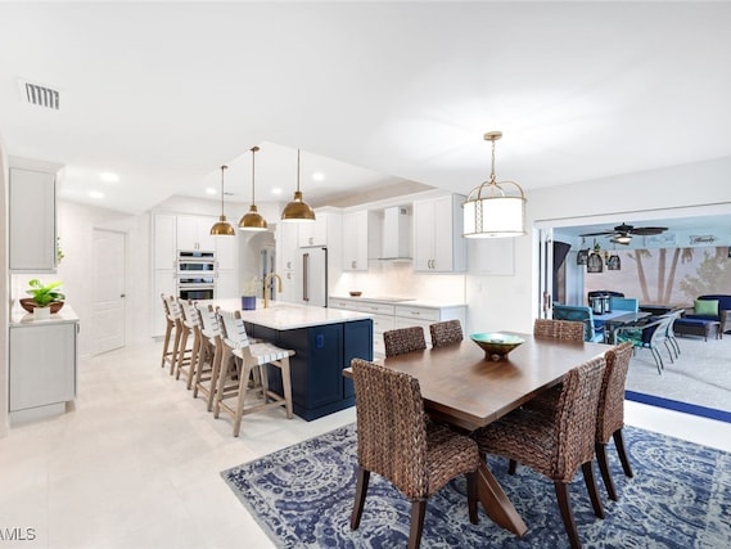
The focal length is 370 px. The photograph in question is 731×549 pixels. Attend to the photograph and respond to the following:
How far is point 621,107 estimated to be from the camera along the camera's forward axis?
2340 mm

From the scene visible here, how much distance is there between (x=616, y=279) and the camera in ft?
31.9

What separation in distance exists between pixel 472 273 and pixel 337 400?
2.72 metres

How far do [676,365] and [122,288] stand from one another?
8.70 meters

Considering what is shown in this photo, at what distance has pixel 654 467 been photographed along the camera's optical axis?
2.60 metres

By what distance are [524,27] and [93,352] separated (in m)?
6.66

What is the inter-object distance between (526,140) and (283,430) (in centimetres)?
308

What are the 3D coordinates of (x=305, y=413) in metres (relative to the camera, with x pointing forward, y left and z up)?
(3.31, 0.55, -1.25)

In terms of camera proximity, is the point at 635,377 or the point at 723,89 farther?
the point at 635,377

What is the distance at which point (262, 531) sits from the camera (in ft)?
6.31

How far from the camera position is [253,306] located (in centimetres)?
442

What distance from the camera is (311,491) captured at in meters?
2.26

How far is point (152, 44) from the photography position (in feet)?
5.50

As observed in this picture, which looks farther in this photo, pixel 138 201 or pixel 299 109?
pixel 138 201

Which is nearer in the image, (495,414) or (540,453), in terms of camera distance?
(495,414)

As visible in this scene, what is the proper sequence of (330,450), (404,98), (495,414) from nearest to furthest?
(495,414) → (404,98) → (330,450)

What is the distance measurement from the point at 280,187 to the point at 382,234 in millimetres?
1836

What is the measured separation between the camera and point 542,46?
1715 millimetres

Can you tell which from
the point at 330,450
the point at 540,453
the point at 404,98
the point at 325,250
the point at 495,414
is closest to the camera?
the point at 495,414

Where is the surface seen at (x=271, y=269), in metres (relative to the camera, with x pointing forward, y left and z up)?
(8.16, 2.10, 0.11)

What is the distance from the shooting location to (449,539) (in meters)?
1.89

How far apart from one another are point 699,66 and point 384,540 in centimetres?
287

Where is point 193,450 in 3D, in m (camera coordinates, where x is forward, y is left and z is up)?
(2.74, 1.29, -1.32)
